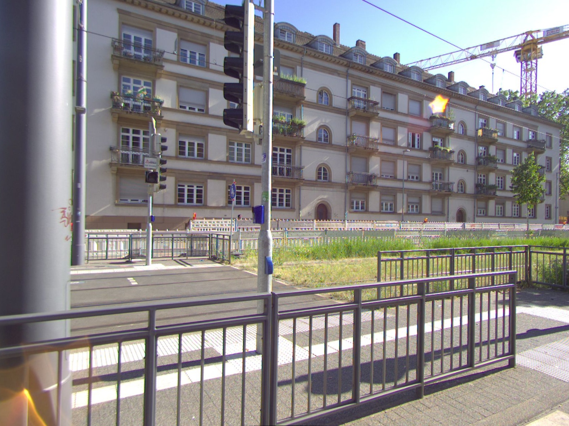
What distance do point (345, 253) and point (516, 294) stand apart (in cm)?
811

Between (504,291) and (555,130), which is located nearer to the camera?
(504,291)

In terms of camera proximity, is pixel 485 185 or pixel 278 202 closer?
pixel 278 202

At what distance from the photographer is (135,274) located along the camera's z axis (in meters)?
9.25

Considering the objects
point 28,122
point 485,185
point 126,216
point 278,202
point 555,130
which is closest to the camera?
point 28,122

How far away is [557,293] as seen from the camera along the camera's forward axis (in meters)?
7.17

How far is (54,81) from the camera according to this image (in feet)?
5.89

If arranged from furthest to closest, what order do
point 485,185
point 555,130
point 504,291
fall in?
point 555,130 > point 485,185 > point 504,291

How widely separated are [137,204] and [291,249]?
43.9 ft

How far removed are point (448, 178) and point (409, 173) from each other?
5.82 metres

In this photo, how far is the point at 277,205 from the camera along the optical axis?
2805 cm

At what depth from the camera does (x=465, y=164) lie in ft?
129

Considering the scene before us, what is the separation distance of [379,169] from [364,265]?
23.4 metres

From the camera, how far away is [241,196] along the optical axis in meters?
26.6

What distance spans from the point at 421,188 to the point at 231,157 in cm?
2046

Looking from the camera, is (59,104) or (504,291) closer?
(59,104)

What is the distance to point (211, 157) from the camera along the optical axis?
25.3 metres

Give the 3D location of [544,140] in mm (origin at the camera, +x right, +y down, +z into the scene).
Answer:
(36296, -9776, 48346)

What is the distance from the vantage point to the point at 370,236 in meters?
17.7

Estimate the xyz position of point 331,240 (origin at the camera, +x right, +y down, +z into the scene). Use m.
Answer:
(1.92, 1.07, 14.27)

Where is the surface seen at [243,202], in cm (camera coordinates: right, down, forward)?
(-314, -73, 2671)

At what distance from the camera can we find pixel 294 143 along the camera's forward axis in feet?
94.0

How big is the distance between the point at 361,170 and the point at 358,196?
233cm
